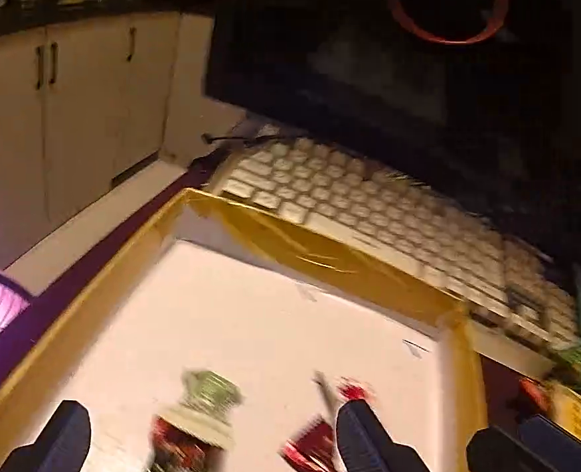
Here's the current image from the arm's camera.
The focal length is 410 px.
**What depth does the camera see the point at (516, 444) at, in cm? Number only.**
11.0

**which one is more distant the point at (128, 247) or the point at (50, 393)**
point at (128, 247)

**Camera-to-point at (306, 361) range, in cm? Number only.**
25.1

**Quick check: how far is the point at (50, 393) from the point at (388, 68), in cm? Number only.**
38.8

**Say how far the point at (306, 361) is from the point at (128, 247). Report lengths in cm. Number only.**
12.9

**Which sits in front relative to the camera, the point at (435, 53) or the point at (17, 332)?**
point at (17, 332)

